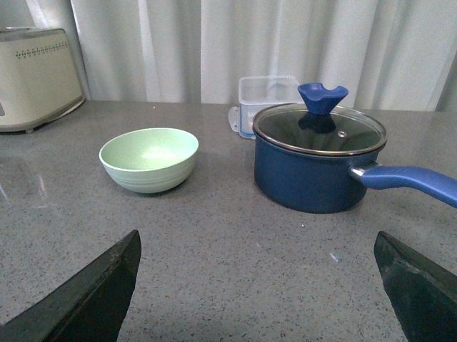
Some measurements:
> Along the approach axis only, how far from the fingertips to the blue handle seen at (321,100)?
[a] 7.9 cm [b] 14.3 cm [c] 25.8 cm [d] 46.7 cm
[c] 25.8 cm
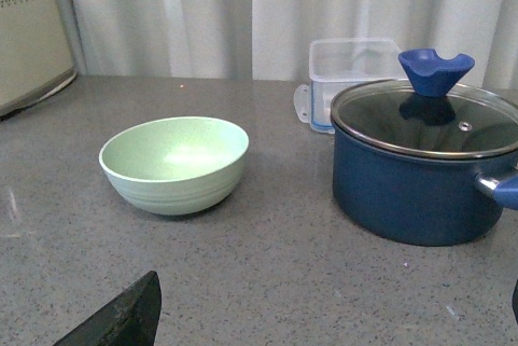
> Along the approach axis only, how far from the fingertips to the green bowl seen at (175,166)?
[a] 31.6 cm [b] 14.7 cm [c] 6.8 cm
[a] 31.6 cm
